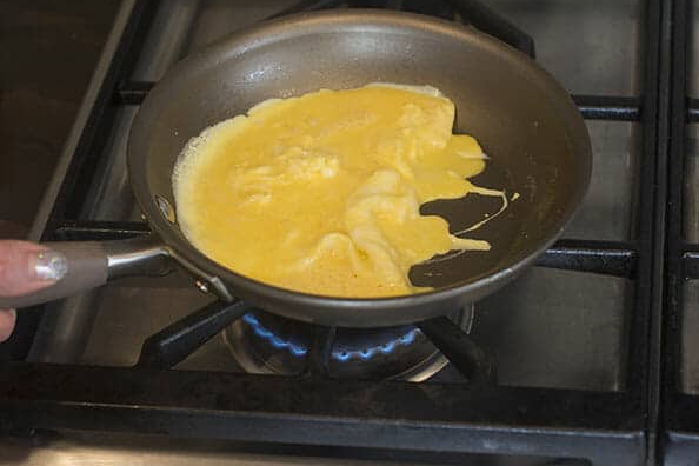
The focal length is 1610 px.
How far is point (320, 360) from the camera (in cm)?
83.2
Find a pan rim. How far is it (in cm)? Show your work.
Position in the image: (352, 24)
Endpoints: (130, 154), (588, 151)
Apparent span = sqrt((588 - 130)^2 + (154 - 151)^2) = 458 px
True span: about 25.9 cm
Distance = focal length * true span / apparent span = 1610 * 25.9 / 458 = 91.0 cm
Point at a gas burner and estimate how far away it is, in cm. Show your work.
Position in the image: (347, 348)
Endpoints: (227, 344), (467, 332)
Apparent span = sqrt((467 - 227)^2 + (344 - 332)^2) = 240 px
True span: about 12.9 cm
Distance = focal length * true span / apparent span = 1610 * 12.9 / 240 = 86.5 cm
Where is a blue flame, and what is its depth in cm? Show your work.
Position in the image: (337, 353)
Endpoints: (254, 332), (410, 344)
Apparent span = sqrt((410 - 254)^2 + (344 - 332)^2) = 156 px
True span: about 8.4 cm
Distance = focal length * true span / apparent span = 1610 * 8.4 / 156 = 86.7 cm
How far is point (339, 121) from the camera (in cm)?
94.9
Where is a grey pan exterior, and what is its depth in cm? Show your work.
Position in the image: (358, 59)
Endpoints: (139, 112), (587, 172)
Apparent span = sqrt((587 - 139)^2 + (172 - 112)^2) = 452 px
True span: about 26.2 cm
Distance = focal length * true span / apparent span = 1610 * 26.2 / 452 = 93.3 cm
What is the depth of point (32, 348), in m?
0.888
